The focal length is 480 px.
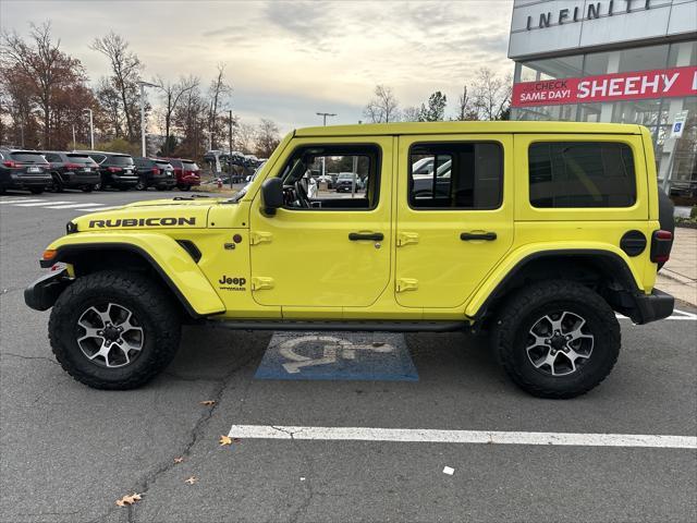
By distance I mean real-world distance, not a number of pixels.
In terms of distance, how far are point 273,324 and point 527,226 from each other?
1959 millimetres

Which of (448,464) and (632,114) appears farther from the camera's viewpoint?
(632,114)

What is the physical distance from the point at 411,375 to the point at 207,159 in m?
40.1

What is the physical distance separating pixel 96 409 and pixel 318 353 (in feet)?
5.87

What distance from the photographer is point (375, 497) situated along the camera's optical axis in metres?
2.44

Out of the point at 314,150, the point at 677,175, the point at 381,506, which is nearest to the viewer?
the point at 381,506

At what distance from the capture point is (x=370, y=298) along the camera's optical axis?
3.44m

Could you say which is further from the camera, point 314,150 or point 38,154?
point 38,154

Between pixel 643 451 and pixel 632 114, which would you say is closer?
pixel 643 451

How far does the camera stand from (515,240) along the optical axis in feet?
11.0

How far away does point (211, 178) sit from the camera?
1683 inches

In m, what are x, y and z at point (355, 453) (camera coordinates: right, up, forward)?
(0.04, -1.13, 2.80)

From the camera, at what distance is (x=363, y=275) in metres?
3.41

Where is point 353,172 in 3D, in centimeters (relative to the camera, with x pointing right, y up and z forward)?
(4, 74, 396)

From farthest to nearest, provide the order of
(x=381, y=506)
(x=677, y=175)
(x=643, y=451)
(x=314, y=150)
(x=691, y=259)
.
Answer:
(x=677, y=175), (x=691, y=259), (x=314, y=150), (x=643, y=451), (x=381, y=506)

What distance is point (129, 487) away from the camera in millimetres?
2469

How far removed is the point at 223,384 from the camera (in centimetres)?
366

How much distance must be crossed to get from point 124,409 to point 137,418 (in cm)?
19

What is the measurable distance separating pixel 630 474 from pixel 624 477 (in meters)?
0.05

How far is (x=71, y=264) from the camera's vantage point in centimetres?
369

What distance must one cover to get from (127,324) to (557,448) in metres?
3.04

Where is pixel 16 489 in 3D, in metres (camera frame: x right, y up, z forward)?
(-1.69, -1.16, 2.42)

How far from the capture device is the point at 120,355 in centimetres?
358
